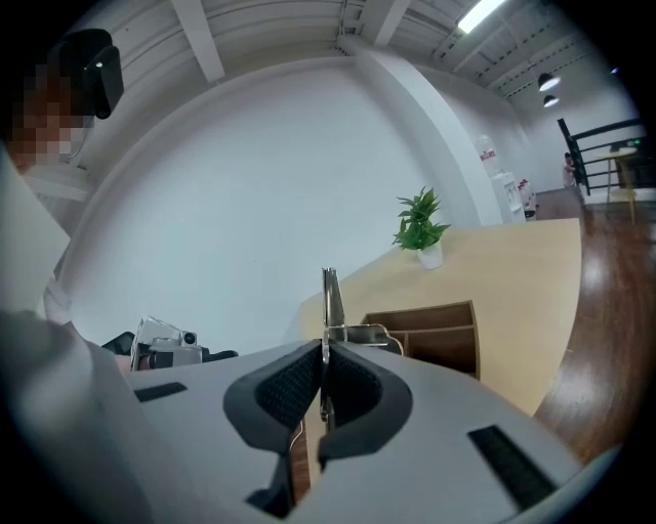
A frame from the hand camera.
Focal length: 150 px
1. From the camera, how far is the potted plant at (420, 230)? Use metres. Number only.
0.459
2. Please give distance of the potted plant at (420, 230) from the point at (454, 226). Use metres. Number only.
1.032
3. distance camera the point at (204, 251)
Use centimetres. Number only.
84.7
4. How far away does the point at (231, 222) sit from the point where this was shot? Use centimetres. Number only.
86.1
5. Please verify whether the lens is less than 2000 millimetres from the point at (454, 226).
yep
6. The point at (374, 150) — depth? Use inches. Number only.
37.7
